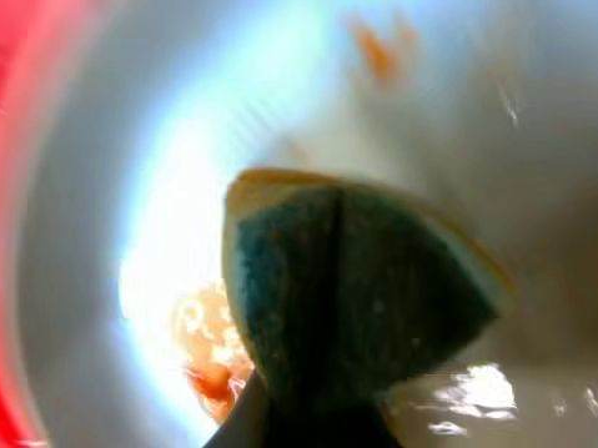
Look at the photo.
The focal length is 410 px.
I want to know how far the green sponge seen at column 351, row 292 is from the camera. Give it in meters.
0.076 m.

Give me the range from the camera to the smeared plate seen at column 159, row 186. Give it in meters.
0.086 m.

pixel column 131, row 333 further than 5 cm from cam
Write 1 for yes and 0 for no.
1

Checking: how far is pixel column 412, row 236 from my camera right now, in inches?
3.2 in.

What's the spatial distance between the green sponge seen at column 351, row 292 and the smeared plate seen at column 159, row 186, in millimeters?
46 mm.

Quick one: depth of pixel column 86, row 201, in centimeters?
8.8 cm.

